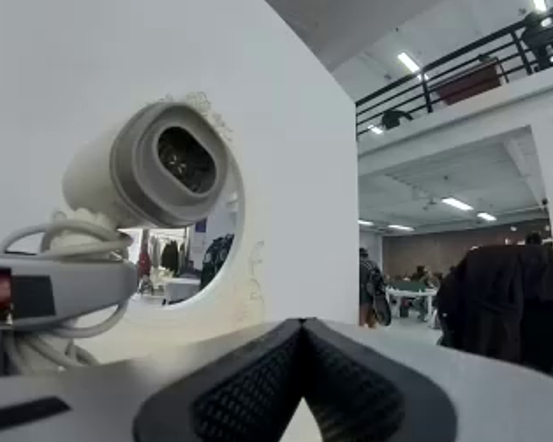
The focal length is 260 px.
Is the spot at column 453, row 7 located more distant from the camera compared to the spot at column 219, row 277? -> yep
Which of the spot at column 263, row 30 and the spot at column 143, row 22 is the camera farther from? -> That would be the spot at column 263, row 30.
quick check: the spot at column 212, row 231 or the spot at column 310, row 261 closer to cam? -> The spot at column 212, row 231 is closest.
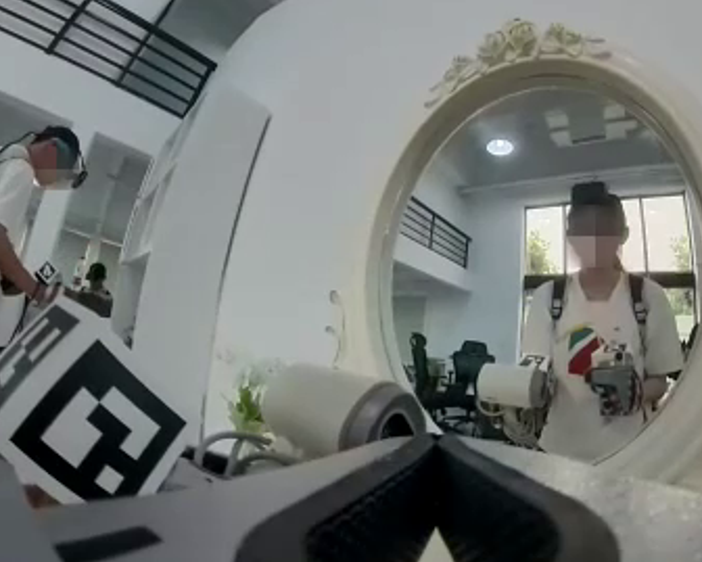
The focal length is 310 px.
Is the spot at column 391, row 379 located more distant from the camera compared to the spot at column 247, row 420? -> nope
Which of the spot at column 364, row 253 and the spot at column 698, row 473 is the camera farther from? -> That would be the spot at column 364, row 253.
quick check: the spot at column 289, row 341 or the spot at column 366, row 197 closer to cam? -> The spot at column 366, row 197 is closest.
